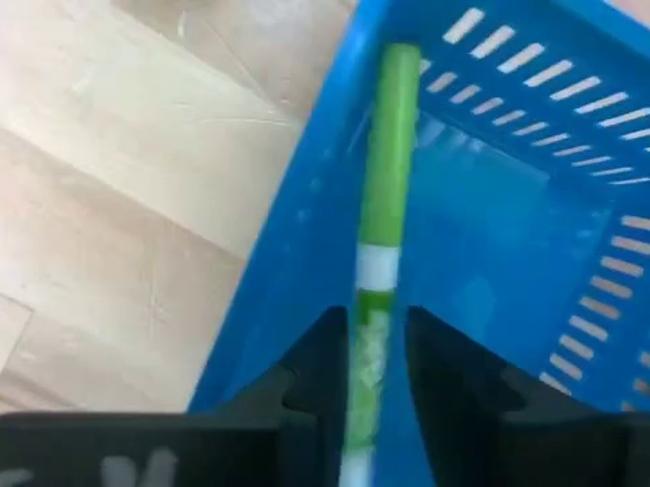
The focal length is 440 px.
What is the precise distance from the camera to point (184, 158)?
0.128 meters

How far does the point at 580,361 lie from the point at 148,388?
0.445 ft

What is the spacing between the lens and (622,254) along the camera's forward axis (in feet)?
0.425

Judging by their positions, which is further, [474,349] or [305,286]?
[305,286]

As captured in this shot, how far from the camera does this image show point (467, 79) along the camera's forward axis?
107mm

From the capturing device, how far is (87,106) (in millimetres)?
123

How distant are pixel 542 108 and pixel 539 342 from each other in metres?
0.079

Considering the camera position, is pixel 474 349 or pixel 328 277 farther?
pixel 328 277

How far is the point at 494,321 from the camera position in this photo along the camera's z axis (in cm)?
14.3

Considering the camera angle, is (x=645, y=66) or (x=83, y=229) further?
(x=83, y=229)

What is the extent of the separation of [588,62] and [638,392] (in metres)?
0.086

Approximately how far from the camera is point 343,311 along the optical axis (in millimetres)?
102

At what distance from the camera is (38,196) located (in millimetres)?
127

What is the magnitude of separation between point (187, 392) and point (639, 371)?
0.132 m

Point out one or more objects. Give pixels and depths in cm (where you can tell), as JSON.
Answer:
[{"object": "green marker", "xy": [383, 177]}, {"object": "blue bin", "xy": [536, 242], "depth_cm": 13.9}]

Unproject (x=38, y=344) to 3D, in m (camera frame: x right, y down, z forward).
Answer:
(-0.087, 0.031, 0.135)

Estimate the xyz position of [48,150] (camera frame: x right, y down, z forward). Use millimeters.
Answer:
(-78, -26, 124)

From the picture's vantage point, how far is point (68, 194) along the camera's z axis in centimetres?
12.7
